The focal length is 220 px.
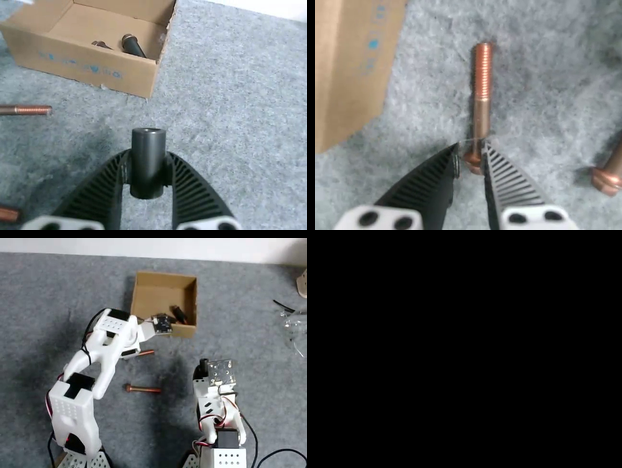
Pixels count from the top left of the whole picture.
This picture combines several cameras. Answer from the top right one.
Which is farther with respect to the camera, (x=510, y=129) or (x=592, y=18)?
(x=510, y=129)

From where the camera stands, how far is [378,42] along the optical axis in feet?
0.315

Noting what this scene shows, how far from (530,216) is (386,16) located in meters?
0.098

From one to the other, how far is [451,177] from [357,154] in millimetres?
76

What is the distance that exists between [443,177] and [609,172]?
0.307ft

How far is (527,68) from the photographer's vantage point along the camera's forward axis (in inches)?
4.51

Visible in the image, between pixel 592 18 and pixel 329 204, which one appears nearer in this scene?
pixel 592 18

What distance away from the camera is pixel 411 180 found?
0.317 ft

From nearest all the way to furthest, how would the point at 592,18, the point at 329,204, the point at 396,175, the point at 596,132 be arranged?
1. the point at 592,18
2. the point at 596,132
3. the point at 396,175
4. the point at 329,204

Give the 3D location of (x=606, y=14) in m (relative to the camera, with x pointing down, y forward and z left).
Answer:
(-0.047, 0.101, -0.064)

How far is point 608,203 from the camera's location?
14.0cm

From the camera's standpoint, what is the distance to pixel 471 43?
11.3 centimetres

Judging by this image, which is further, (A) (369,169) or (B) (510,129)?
(A) (369,169)

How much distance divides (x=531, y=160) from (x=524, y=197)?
0.177ft

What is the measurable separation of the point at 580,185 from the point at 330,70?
147mm

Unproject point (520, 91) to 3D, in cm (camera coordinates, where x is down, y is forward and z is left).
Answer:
(-1.3, 12.0, -2.8)

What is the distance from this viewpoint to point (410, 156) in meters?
0.145

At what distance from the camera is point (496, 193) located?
87 mm

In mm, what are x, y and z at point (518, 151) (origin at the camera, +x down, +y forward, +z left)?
(23, 134, -30)

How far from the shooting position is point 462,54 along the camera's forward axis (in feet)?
0.380

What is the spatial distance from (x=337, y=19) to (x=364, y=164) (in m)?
0.112

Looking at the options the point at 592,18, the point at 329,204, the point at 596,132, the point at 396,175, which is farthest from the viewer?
the point at 329,204

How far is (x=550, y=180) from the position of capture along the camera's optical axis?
13.9 centimetres
